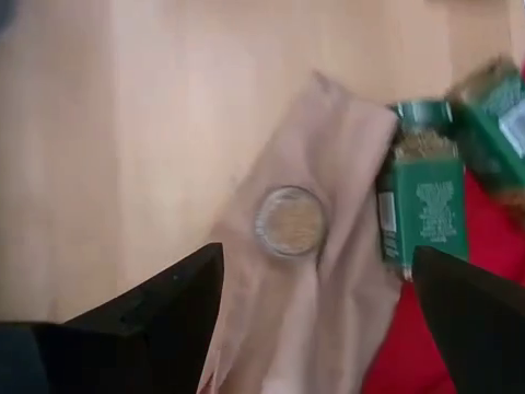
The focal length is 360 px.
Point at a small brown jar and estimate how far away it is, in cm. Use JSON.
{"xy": [291, 220], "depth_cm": 22.8}
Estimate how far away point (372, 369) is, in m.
0.233
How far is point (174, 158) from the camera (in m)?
0.235
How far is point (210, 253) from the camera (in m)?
0.097
